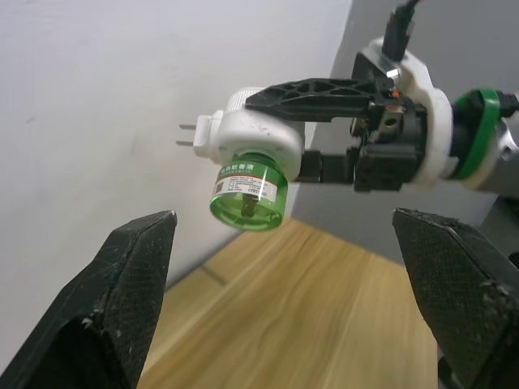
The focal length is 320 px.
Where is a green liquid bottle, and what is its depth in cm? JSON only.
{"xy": [249, 194], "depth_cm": 15.5}
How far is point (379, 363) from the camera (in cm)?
33.9
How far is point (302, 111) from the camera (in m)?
0.168
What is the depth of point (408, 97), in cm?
18.2
